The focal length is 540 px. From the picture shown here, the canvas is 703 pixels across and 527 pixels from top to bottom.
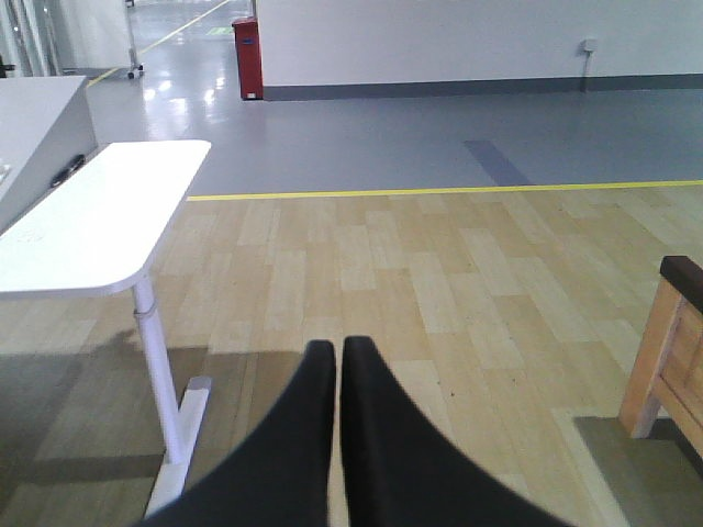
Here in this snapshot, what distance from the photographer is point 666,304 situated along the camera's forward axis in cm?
110.6

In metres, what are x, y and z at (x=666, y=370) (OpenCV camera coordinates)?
(0.676, 0.269, 1.138)

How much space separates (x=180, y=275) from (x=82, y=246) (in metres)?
1.20

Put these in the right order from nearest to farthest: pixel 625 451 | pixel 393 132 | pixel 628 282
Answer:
pixel 625 451 < pixel 628 282 < pixel 393 132

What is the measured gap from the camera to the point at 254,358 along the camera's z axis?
1544mm

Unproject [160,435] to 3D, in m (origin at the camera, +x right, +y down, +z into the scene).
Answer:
(-0.426, 0.463, 1.302)

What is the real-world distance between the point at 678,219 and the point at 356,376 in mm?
2601

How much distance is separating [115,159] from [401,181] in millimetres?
1795

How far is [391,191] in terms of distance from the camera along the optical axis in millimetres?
2596

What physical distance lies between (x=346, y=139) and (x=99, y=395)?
2.23 m

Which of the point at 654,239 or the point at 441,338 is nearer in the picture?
the point at 441,338

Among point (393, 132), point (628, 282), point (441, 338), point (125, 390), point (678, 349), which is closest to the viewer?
point (678, 349)

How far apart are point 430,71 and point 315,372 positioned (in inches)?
169.33

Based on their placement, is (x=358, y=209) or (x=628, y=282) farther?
(x=358, y=209)

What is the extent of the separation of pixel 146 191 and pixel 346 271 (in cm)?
109.3

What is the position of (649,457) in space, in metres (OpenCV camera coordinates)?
(0.688, 0.481, 1.220)

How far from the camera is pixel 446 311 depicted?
1.72 meters

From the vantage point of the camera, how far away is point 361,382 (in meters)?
0.10

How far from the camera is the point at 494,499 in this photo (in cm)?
6.2

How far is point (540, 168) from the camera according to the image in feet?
9.24

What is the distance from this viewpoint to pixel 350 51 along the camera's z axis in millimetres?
4027

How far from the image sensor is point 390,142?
10.636ft

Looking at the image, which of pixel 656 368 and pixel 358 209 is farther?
pixel 358 209
